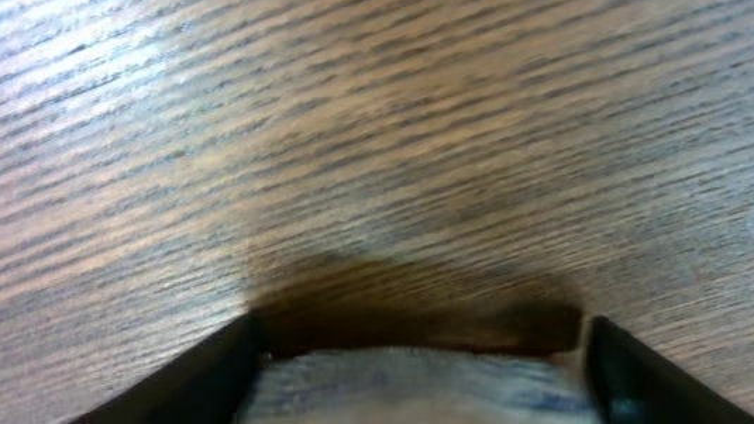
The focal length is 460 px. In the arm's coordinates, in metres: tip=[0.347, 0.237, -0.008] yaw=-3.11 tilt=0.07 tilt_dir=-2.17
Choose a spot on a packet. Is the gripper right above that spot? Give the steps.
Packet: at (422, 389)
Where the gripper would land: (423, 336)
Offset right in the picture ≈ -0.001 m
Offset up in the picture ≈ -0.005 m
Picture right, in the arm's axes = (cos(yaw), sin(yaw)) = (cos(-3.11), sin(-3.11)) = (-1.000, -0.032)
Picture up, in the arm's axes = (-sin(yaw), cos(yaw)) = (0.032, -1.000)
Move = offset right × picture right + offset up × picture up = -0.001 × (-1.000, -0.032) + (-0.005) × (0.032, -1.000) = (0.001, 0.005) m
New position = tip + move = (0.347, 0.237) + (0.001, 0.005) = (0.348, 0.242) m
Distance to move = √(0.001² + 0.005²) = 0.005 m
Lined up (within 0.02 m)? 0.005 < 0.02, so yes
